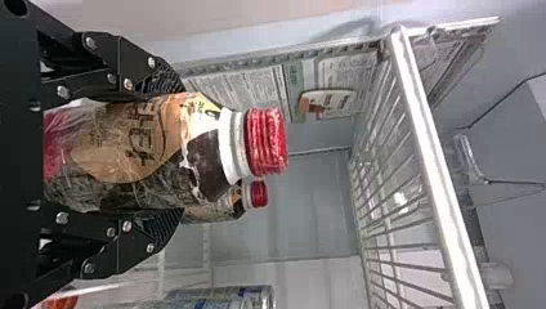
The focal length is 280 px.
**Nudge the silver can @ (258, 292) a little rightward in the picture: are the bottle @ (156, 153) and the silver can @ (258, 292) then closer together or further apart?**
further apart

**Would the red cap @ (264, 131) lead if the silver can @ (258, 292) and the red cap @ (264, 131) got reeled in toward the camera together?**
yes

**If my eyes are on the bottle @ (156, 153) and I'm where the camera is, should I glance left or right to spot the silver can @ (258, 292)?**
right

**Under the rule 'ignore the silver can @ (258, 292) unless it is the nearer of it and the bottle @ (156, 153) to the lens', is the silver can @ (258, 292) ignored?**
yes

